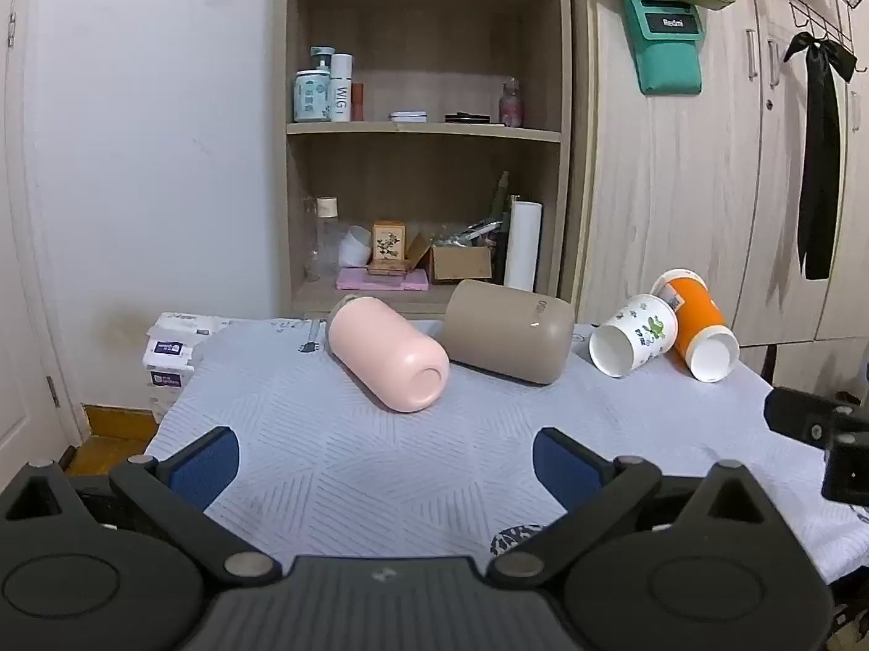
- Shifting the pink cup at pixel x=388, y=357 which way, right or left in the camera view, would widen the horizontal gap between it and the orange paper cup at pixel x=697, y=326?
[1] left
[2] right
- [1] left
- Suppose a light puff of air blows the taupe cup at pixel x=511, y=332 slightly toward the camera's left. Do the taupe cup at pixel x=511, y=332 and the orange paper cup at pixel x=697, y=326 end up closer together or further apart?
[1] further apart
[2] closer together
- [1] further apart
